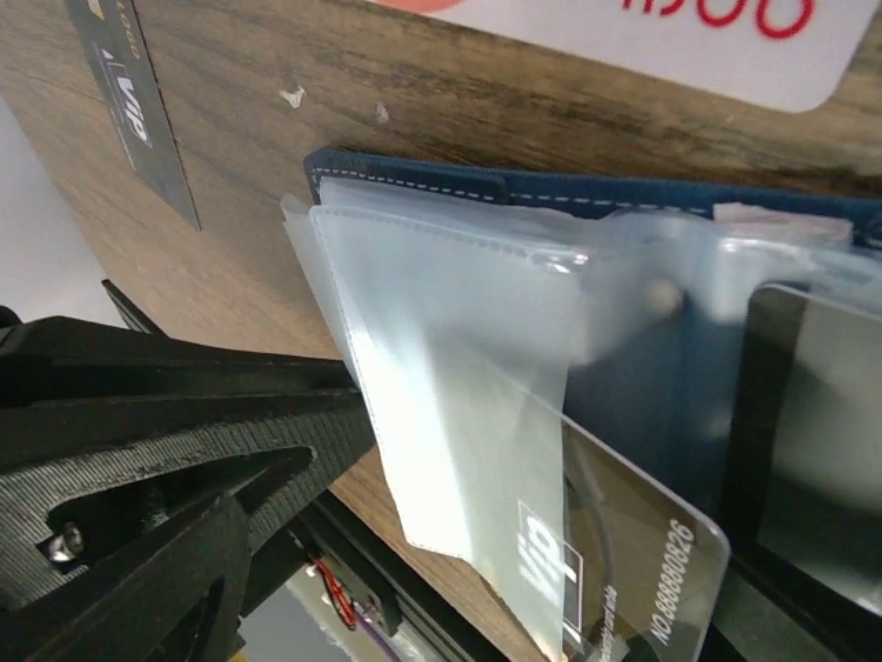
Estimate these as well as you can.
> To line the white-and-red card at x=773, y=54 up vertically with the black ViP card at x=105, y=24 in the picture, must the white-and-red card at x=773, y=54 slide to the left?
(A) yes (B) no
A
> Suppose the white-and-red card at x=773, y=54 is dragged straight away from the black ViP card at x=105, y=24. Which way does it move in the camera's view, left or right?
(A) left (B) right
B
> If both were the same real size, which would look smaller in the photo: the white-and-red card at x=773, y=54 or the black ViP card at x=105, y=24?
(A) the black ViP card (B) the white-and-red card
A
